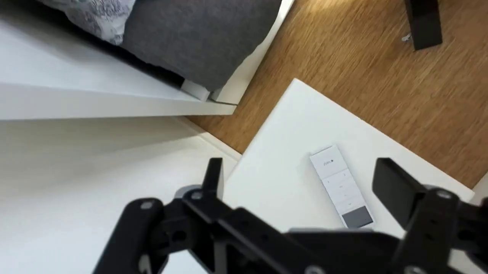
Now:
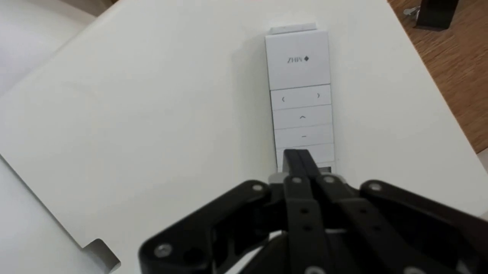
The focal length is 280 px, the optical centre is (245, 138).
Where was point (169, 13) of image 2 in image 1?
[262, 159]
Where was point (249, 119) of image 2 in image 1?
[316, 194]
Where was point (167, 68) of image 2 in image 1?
[269, 183]
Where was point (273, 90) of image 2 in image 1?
[322, 179]
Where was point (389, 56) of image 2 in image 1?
[372, 142]
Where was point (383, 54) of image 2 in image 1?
[369, 142]
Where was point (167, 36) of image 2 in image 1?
[264, 169]
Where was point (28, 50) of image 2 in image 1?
[180, 184]
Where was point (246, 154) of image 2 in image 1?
[321, 211]
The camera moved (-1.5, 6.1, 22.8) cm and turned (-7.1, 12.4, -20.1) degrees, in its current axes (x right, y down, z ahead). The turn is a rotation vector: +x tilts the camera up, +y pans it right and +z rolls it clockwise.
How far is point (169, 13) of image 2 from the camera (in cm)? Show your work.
Match in image 1: (262, 159)
Lens distortion: small
Corrected for the turn = (262, 159) rotated by (7.1, -12.4, 20.1) degrees = (200, 119)
Parallax in y = 119 - 13 = 106 px
Pixels from centre = 119 - 138 = -19 px
Depth = (focal length · move down - pixels from centre · move ahead) / parallax = (280 · 6.1 - (-19) · 22.8) / 106 = (1708 - (-433.2)) / 106 = 2141.2 / 106 = 20.2 cm
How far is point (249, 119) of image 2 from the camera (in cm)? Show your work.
Match in image 1: (316, 194)
Lens distortion: small
Corrected for the turn = (316, 194) rotated by (7.1, -12.4, 20.1) degrees = (238, 168)
Parallax in y = 168 - 119 = 49 px
Pixels from centre = 168 - 138 = 30 px
Depth = (focal length · move down - pixels from centre · move ahead) / parallax = (280 · 6.1 - 30 · 22.8) / 49 = (1708 - 684) / 49 = 1024 / 49 = 20.9 cm
